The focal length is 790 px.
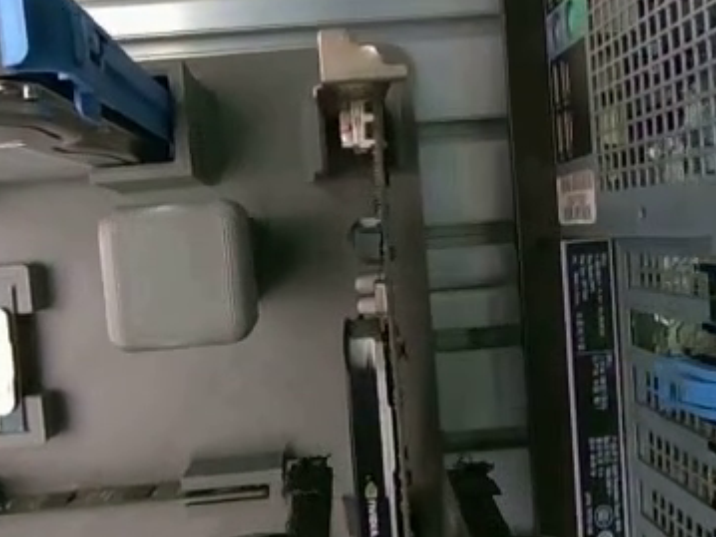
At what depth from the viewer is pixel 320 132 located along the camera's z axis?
0.26m

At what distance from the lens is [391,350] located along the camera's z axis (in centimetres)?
22.3

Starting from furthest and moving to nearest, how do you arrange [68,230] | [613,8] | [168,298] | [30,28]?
[68,230]
[613,8]
[168,298]
[30,28]

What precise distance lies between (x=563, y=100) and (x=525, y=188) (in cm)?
3.4

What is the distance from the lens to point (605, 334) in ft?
0.94

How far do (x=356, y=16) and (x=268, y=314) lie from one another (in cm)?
11.7

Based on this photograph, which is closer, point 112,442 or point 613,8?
point 613,8

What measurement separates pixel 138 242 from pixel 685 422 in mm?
152

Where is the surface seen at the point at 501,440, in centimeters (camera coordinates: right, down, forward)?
(5.5, 6.6, 30.5)

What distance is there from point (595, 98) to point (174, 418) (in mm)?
185

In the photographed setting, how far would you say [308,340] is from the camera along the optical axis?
0.29m

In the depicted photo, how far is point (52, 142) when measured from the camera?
0.19 metres

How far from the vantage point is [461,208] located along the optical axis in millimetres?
300

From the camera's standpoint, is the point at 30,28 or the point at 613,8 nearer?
the point at 30,28

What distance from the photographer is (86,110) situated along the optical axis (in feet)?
0.55

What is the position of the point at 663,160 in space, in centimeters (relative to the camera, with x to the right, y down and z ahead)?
(7.7, -2.7, 19.9)

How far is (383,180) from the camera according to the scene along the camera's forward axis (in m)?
0.22

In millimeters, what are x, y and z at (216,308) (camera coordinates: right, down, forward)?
(-28, 8, 154)

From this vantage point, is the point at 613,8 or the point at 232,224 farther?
the point at 613,8

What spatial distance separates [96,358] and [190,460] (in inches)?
2.03

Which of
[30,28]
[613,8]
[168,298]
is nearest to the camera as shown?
[30,28]

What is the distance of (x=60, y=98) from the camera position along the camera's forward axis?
0.523 ft

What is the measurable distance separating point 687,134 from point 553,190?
100 mm
